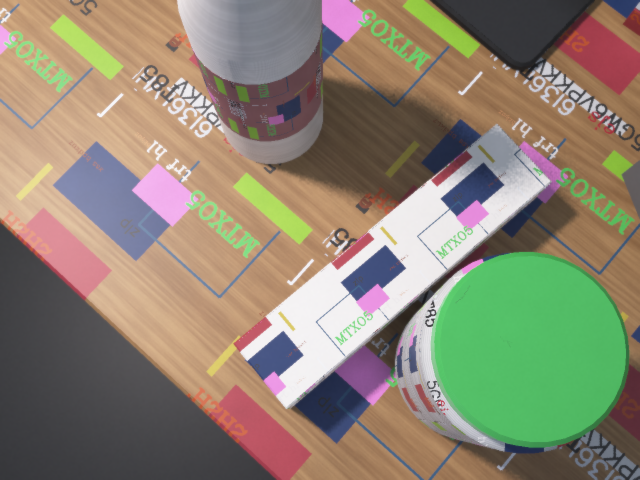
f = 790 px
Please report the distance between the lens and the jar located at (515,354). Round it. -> 0.29 meters.
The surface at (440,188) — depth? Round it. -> 0.41 meters.
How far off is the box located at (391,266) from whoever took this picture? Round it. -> 0.40 meters.
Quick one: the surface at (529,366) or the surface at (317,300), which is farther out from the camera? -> The surface at (317,300).
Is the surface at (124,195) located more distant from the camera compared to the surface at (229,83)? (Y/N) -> Y.
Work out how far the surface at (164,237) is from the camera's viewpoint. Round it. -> 0.45 meters.
